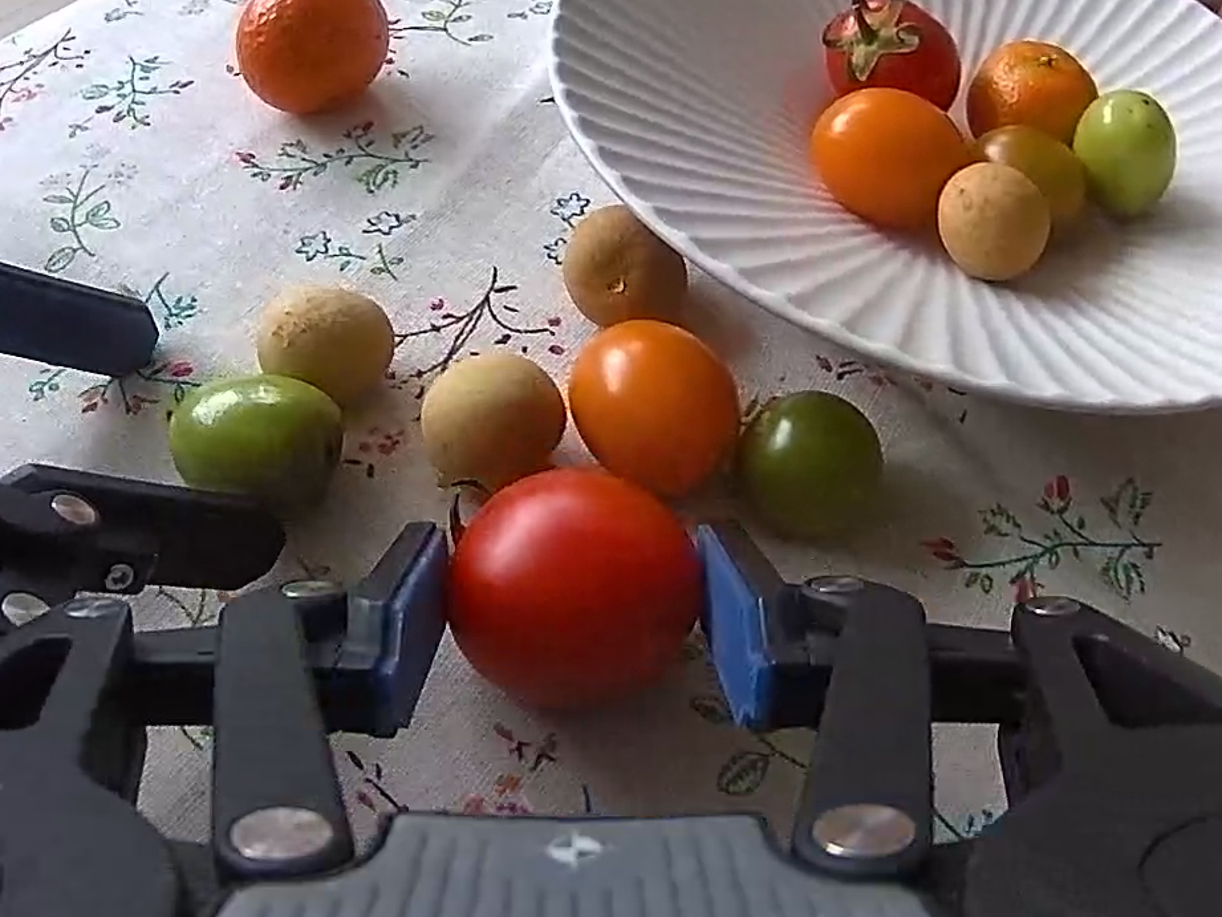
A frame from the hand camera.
In photo terms, if a rope tied to the orange tomato located at 884,153 is pulled rightwards, does the orange tomato located at 884,153 move toward the centre or away from the centre?
away from the centre
Suppose each object is pasted where the other one was. Is the orange tomato located at 884,153 now to the left or right of the red tomato located at 575,589?
left
Suppose something hits the red tomato located at 575,589 on the side opposite the dark green tomato located at 811,453. Does the red tomato located at 575,589 move right or left in the image?
right
Is the dark green tomato located at 811,453 lost if only the right half of the frame is kept?
no
Using a camera frame where z increases straight out from the lens, is the z value of the red tomato located at 575,589 smaller than that of the orange tomato located at 884,153?
yes
